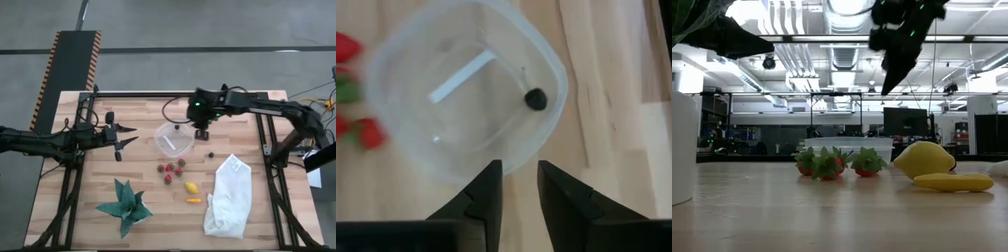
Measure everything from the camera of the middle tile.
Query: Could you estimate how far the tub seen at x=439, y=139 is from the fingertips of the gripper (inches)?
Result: 6.6
